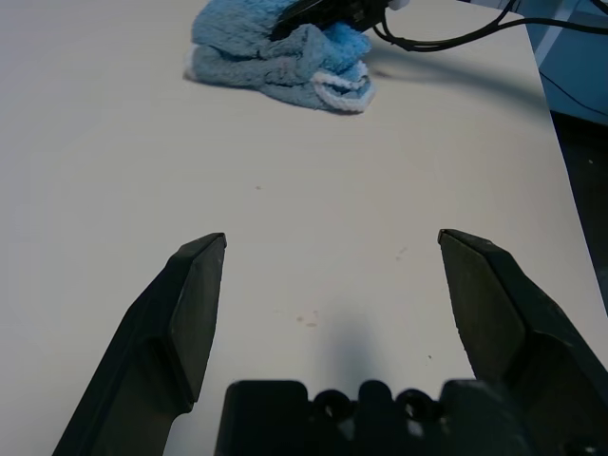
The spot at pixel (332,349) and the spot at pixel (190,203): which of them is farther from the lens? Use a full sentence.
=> Of the spot at pixel (332,349) and the spot at pixel (190,203), the one farther from the camera is the spot at pixel (190,203).
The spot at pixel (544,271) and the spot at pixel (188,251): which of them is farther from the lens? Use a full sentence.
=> Of the spot at pixel (544,271) and the spot at pixel (188,251), the one farther from the camera is the spot at pixel (544,271).
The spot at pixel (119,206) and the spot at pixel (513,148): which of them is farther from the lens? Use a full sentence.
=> Of the spot at pixel (119,206) and the spot at pixel (513,148), the one farther from the camera is the spot at pixel (513,148).
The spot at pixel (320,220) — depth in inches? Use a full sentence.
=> The z-distance from the camera to the spot at pixel (320,220) is 9.2 inches.
